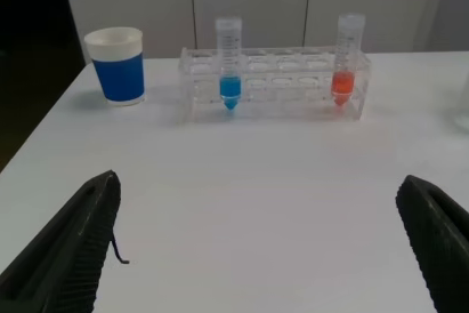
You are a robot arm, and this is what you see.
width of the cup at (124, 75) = 6.3 cm
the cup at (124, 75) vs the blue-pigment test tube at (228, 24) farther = The cup
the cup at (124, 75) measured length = 10.7 cm
